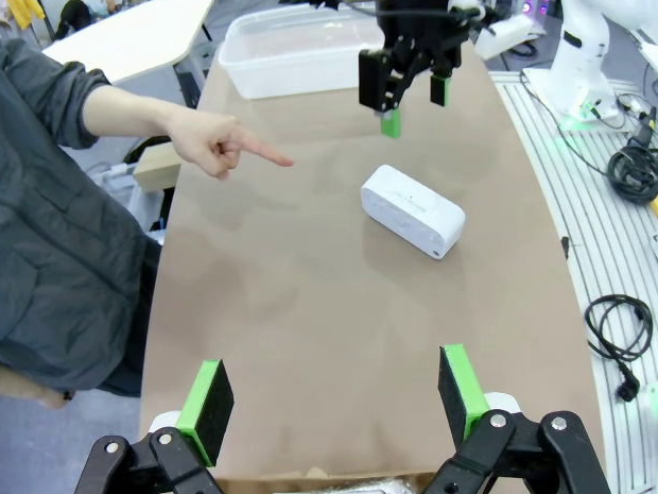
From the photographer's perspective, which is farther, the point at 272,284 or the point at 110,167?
the point at 110,167

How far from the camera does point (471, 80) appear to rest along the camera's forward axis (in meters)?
0.68

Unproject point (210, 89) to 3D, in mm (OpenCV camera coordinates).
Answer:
(-251, -335, 750)

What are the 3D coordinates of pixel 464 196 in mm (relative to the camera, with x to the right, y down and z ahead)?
(202, -76, 550)

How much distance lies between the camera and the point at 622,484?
0.41m

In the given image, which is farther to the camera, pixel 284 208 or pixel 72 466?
pixel 72 466

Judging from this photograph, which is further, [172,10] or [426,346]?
[172,10]

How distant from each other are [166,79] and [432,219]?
8.679 feet

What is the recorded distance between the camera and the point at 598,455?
34.3 cm

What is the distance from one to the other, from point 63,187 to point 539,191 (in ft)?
2.48

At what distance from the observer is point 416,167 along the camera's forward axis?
58.4cm

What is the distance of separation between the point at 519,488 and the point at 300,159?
566 mm

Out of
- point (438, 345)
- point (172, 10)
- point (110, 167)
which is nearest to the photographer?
point (438, 345)

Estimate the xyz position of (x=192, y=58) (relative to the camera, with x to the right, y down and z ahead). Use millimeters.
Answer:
(-460, -636, 1144)

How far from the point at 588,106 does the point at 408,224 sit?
645 mm

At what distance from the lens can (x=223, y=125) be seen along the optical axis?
0.44m

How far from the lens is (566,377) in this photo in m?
0.40

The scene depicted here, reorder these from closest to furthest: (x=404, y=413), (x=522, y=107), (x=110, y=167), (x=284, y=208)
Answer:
(x=404, y=413)
(x=284, y=208)
(x=522, y=107)
(x=110, y=167)

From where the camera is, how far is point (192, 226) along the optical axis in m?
0.58

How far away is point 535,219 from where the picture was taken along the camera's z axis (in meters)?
0.52

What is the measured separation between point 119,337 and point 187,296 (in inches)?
8.45

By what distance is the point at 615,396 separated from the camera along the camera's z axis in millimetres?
483

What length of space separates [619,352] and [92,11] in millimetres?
4868
